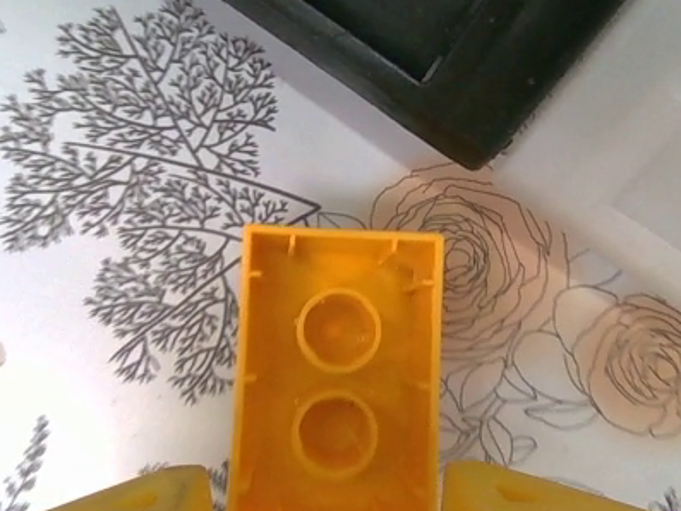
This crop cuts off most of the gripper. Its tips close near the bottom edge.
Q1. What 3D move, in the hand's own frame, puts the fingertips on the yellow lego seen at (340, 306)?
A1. Right by 0.1 inches, up by 0.7 inches, forward by 0.9 inches

